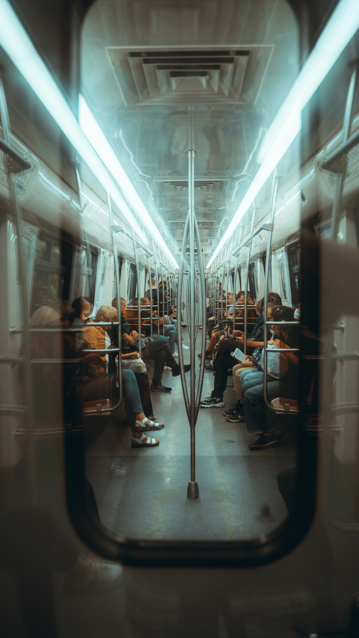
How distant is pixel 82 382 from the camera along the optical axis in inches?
95.9

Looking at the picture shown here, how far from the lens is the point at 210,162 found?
256 cm

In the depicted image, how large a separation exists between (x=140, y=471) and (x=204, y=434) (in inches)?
31.5

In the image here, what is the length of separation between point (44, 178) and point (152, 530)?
2139 millimetres

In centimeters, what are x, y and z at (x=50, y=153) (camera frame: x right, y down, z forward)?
(-79, -102, 227)

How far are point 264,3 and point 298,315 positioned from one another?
2.05 m

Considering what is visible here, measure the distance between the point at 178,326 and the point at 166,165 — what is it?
1.20 meters

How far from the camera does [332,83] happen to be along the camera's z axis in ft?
5.24

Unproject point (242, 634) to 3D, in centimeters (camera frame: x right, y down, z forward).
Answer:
(22, 110, 129)

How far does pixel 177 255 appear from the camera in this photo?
18.2 feet

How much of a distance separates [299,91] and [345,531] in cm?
196

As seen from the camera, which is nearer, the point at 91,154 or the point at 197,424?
the point at 91,154

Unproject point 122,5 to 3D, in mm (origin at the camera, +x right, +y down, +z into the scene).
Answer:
(-202, -1107, 1309)

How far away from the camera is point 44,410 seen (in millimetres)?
2160

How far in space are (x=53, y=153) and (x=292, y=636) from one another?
2601 millimetres

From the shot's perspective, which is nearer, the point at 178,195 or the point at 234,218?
the point at 178,195

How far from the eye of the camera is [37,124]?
6.25ft

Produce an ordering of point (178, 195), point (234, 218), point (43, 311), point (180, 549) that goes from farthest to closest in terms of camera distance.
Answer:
point (234, 218), point (178, 195), point (43, 311), point (180, 549)

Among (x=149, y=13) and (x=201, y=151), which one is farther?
(x=201, y=151)

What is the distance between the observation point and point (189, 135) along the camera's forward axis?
210cm

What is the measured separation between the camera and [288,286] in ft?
12.3

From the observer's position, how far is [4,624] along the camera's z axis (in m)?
1.31

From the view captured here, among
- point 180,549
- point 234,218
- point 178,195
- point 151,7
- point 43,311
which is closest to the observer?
point 151,7
